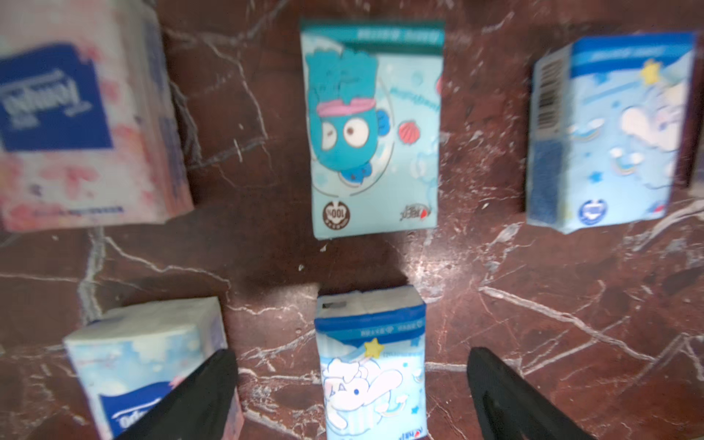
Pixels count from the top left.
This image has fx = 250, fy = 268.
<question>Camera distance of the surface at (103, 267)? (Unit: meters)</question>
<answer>0.119 metres</answer>
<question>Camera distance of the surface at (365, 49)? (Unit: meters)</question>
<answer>0.085 metres</answer>
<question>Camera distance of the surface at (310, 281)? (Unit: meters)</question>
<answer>0.132 metres</answer>
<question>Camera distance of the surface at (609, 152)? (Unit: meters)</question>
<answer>0.101 metres</answer>
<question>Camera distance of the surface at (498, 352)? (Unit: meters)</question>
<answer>0.155 metres</answer>
